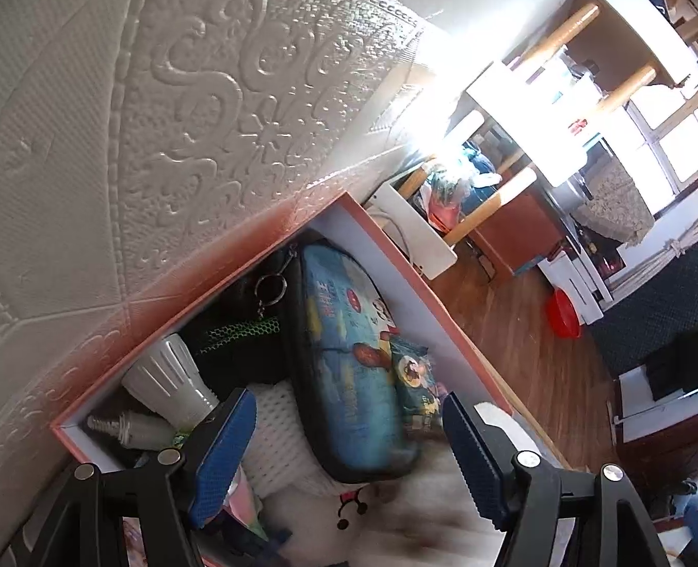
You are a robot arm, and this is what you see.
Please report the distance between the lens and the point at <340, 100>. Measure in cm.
I'd say 18 cm.
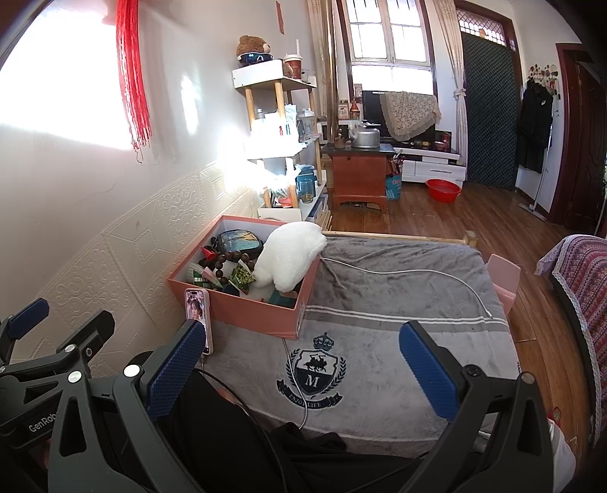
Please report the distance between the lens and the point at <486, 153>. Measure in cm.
I'd say 193 cm.
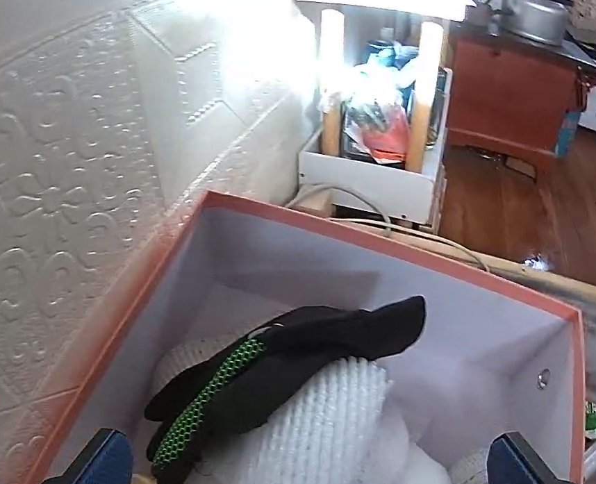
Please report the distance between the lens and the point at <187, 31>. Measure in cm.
I'd say 31 cm.
